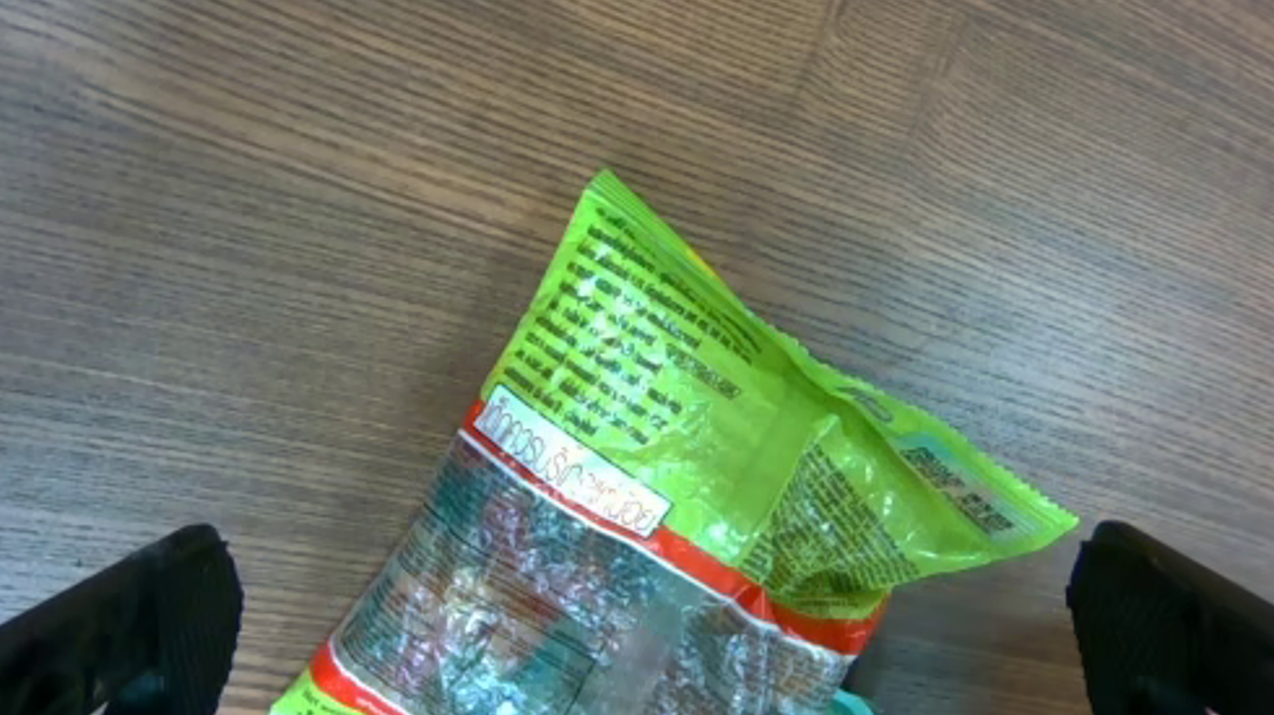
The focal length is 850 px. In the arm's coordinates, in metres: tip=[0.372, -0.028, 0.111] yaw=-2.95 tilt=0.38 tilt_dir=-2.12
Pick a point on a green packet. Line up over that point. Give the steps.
Green packet: at (695, 495)
Going straight down, the gripper lands at: (532, 336)
Gap right in the image ≈ 0.034 m
Gap up in the image ≈ -0.032 m
Image right, in the arm's axes = (cos(yaw), sin(yaw)) = (cos(-2.95), sin(-2.95)) = (-0.982, -0.190)
Image up, in the arm's axes = (-sin(yaw), cos(yaw)) = (0.190, -0.982)
Move = gap right * image right + gap up * image up = 0.034 * (-0.982, -0.190) + (-0.032) * (0.190, -0.982) = (-0.039, 0.025) m
Goal = tip + move = (0.372, -0.028) + (-0.039, 0.025) = (0.333, -0.003) m
Length of the move = sqrt((-0.039)^2 + 0.025^2) = 0.046 m
Lined up to begin with (within 0.02 m)? 0.046 >= 0.02, so no
